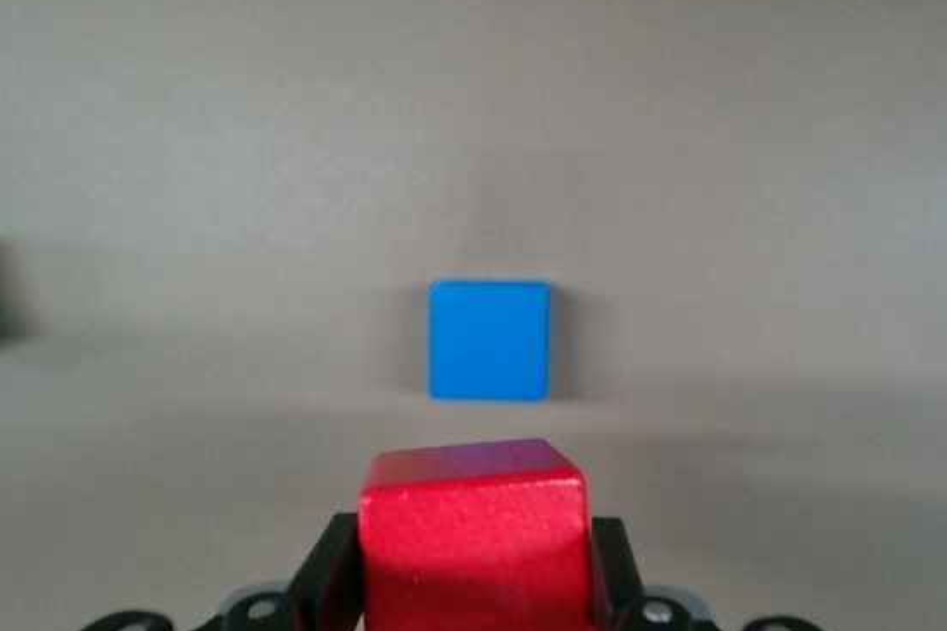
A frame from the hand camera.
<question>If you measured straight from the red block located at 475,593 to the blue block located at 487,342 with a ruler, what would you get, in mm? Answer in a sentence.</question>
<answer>Measured point to point, the red block located at 475,593 and the blue block located at 487,342 are 122 mm apart.</answer>
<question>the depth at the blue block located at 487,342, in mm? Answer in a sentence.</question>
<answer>In camera coordinates, the blue block located at 487,342 has a depth of 258 mm.</answer>
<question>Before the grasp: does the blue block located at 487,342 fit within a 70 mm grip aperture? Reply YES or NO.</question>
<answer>YES</answer>
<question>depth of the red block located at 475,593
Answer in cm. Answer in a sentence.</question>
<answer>Seen from the camera, the red block located at 475,593 lies at a depth of 14.7 cm.</answer>
